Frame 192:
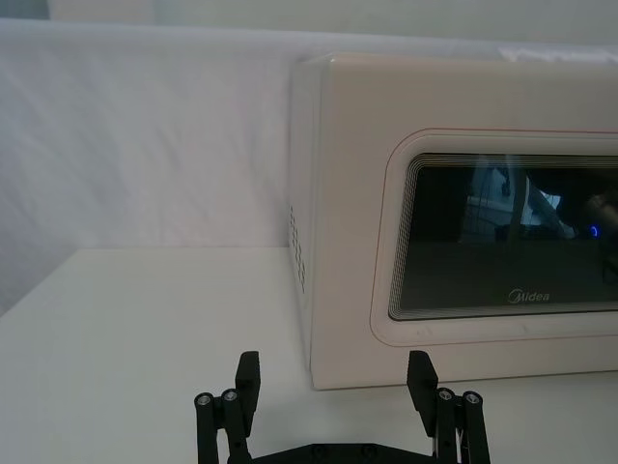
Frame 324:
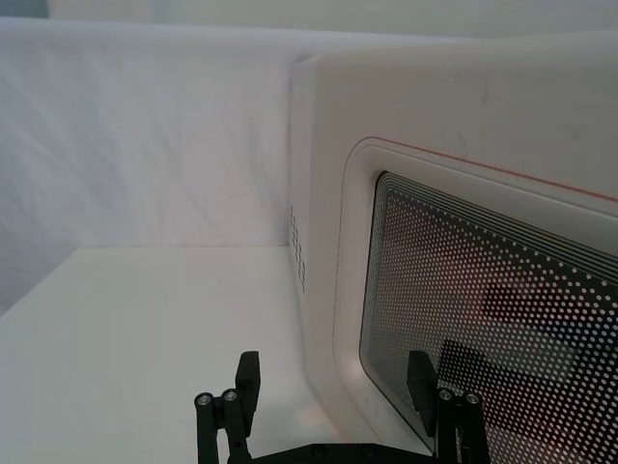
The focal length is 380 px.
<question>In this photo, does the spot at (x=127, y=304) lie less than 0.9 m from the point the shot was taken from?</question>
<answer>Yes</answer>
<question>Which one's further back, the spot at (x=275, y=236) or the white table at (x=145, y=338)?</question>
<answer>spot at (x=275, y=236)</answer>
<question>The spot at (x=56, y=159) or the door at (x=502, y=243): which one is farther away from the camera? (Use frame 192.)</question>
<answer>spot at (x=56, y=159)</answer>
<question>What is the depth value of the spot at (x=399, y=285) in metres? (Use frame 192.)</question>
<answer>0.267</answer>
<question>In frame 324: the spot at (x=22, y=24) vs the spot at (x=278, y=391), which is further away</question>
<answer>spot at (x=22, y=24)</answer>
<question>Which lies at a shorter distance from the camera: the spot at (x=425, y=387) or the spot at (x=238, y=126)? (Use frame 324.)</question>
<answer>spot at (x=425, y=387)</answer>
